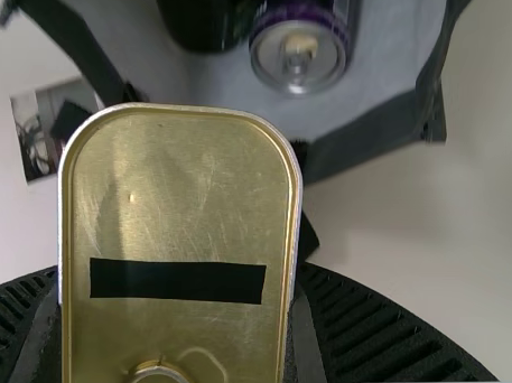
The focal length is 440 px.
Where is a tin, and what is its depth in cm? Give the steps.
Location: (304, 33)
Edge pixels: (255, 27), (353, 38)
Size in the image = sqrt((353 - 255)^2 + (38 - 27)^2) = 99 px
Physical size: about 5.6 cm
Depth = focal length * physical size / size in the image = 440 * 5.6 / 99 = 24.9 cm
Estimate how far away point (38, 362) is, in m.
0.083
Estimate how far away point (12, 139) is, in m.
0.307
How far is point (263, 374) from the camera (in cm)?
10.5
